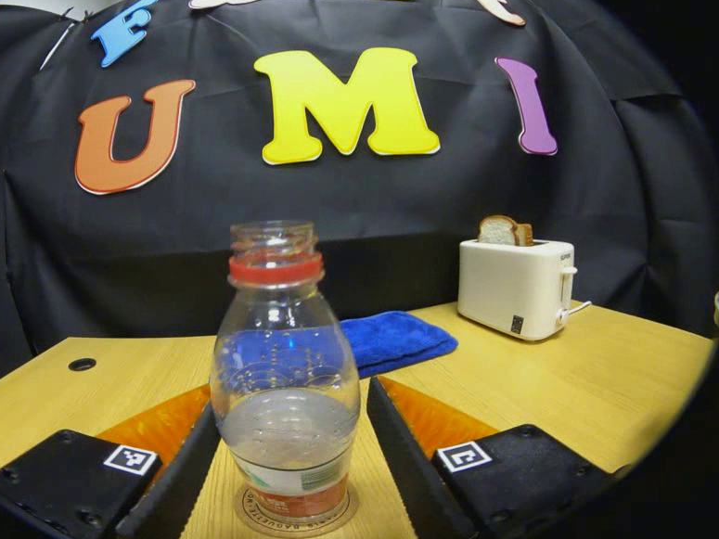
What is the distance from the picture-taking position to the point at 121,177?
0.399 metres

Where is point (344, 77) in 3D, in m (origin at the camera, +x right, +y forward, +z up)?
(-0.007, 0.462, 0.419)

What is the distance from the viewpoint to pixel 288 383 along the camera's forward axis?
0.090 m

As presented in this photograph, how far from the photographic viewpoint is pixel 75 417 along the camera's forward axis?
0.174m

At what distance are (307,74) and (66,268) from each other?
2.203 feet

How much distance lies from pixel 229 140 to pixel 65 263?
456 millimetres

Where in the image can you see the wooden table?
(583, 388)

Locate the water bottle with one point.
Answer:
(285, 377)

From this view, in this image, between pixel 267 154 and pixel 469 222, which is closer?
pixel 267 154

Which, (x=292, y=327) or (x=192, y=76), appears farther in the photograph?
(x=192, y=76)

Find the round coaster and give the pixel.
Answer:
(295, 528)

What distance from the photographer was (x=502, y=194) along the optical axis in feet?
1.814

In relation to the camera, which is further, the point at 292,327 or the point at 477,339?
the point at 477,339

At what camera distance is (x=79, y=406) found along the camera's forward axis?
0.196m

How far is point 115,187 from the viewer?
0.398m

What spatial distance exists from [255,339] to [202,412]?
53 millimetres

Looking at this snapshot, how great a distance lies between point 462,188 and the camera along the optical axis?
531 mm

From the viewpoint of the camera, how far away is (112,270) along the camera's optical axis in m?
0.417

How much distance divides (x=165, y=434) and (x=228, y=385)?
37mm

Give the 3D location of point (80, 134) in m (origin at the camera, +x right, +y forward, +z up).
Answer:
(-0.581, 0.358, 0.340)
